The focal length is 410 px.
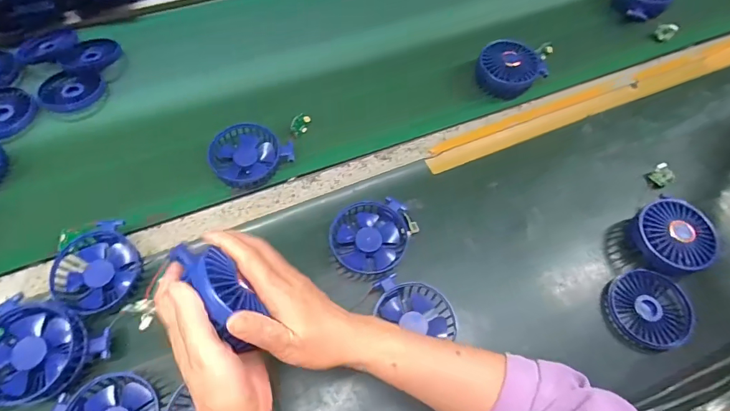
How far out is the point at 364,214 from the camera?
1.664 feet

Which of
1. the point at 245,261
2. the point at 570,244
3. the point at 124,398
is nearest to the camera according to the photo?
the point at 245,261

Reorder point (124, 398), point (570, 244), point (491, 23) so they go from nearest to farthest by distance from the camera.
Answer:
point (124, 398), point (570, 244), point (491, 23)

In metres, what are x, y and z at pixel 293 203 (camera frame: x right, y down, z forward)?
(-0.091, -0.003, 0.521)

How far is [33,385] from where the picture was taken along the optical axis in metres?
0.388

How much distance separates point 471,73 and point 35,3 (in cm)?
66.6

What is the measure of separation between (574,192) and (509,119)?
134mm

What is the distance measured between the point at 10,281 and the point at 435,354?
0.474 m

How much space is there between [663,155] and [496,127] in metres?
0.310

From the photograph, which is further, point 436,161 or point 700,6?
point 700,6

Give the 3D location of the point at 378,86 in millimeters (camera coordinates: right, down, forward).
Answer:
(21, -192, 664)

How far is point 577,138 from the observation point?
1.969ft

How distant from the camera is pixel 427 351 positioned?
353mm

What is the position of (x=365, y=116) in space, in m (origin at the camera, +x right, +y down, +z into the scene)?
(0.000, -0.146, 0.680)

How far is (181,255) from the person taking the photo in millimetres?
332

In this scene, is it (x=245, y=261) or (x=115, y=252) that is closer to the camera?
(x=245, y=261)

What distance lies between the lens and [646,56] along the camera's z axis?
69.7cm

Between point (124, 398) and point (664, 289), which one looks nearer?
point (124, 398)

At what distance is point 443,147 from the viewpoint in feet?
1.868

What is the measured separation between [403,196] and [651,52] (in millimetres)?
517

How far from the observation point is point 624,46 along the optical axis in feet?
2.303

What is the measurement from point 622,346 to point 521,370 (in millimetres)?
171

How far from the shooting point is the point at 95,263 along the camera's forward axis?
0.453m
